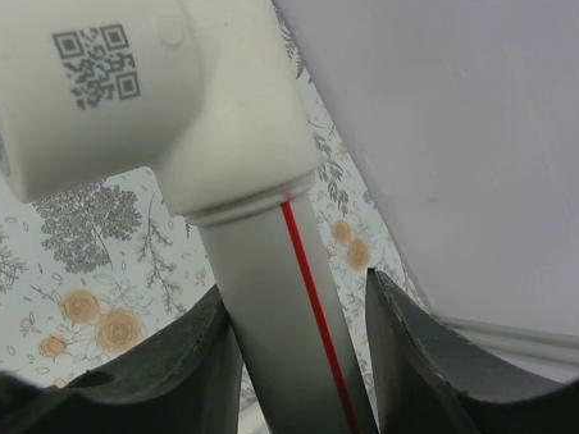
On which side, left or right, of the fingers is the printed code? Tell me briefly.
To line up with the printed code, the gripper must shift left.
